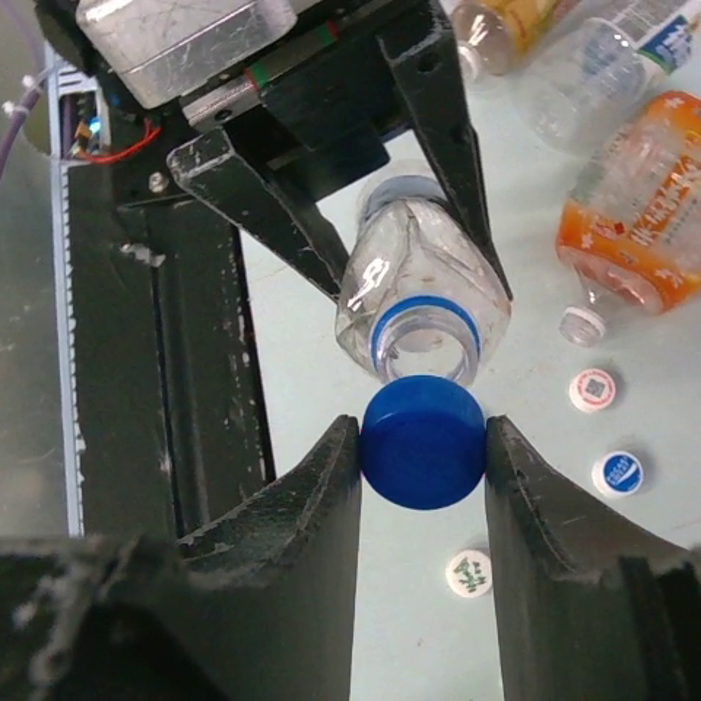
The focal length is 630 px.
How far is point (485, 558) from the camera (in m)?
0.39
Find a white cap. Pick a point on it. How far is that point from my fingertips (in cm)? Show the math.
Where the fingertips would meet: pixel (424, 427), depth ≈ 14.9 cm
White cap: pixel (466, 573), depth ≈ 39.1 cm
Ahead = object depth - fingertip depth = 39.1 - 14.9 = 24.2 cm
Right of the fingertips ≈ 2.5 cm
Down from the fingertips ≈ 12.0 cm
Straight-line distance = √(ahead² + right² + down²) = √(24.2² + 2.5² + 12.0²) = 27.1 cm
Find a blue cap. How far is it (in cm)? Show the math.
Pixel: (424, 424)
Edges: (422, 376), (422, 508)
Span in pixels = 508 - 376 = 132 px
Real span ≈ 3.0 cm
Distance from the camera = focal length · real span / span in pixels = 630 · 3.0 / 132 = 14.3 cm
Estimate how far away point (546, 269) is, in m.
0.47
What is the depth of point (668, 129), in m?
0.43
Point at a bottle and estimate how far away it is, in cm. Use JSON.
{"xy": [665, 205], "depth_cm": 43.8}
